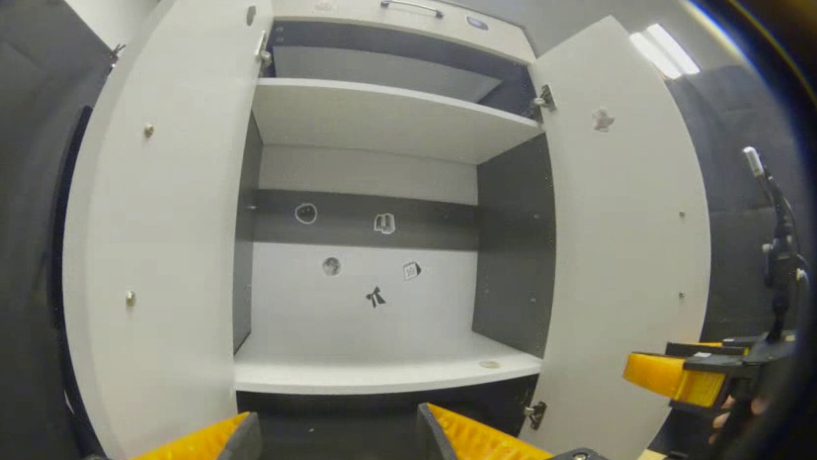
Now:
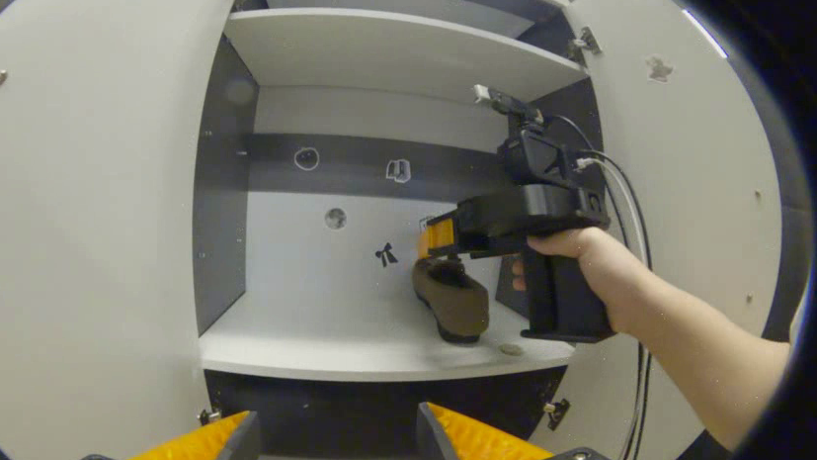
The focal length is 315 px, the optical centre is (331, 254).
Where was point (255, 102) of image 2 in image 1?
[260, 160]
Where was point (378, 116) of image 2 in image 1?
[366, 175]
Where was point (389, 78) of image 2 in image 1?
[376, 143]
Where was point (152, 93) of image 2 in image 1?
[214, 160]
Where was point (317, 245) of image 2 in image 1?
[315, 290]
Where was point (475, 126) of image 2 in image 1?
[449, 181]
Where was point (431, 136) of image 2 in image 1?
[410, 191]
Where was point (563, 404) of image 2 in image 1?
[541, 406]
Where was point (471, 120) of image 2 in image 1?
[445, 176]
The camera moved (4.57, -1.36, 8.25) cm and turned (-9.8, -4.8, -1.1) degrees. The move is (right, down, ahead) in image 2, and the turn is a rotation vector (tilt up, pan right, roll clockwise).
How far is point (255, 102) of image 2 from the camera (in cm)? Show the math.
In image 1: (260, 160)
Lens distortion: too large to triangulate
Depth: about 48.7 cm
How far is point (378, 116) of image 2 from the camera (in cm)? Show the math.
In image 1: (366, 175)
Lens distortion: too large to triangulate
Depth: about 50.1 cm
